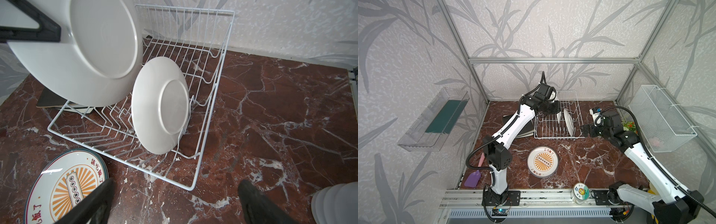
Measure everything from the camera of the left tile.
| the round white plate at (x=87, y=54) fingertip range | 0.17 m. |
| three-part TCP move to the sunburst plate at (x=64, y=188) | Left 0.28 m, down 0.22 m, forward 0.15 m. |
